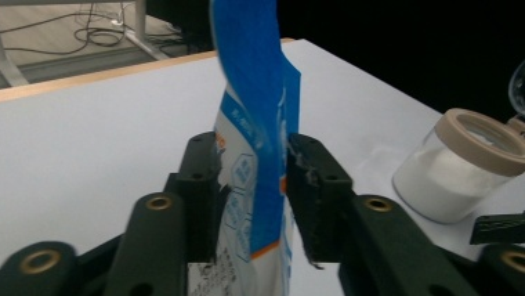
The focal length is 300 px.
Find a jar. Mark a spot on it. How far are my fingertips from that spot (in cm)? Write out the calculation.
Where the fingertips would meet: pixel (258, 171), depth ≈ 11.2 cm
Jar: pixel (467, 159), depth ≈ 26.4 cm
Forward = object depth - fingertip depth = 26.4 - 11.2 = 15.2 cm
Right of the fingertips ≈ 19.9 cm
Down from the fingertips ≈ -0.7 cm
Total distance = √(forward² + right² + down²) = √(15.2² + 19.9² + (-0.7)²) = 25.1 cm
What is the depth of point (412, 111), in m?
0.500
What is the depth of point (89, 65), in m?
1.608
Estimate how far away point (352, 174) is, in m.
0.338
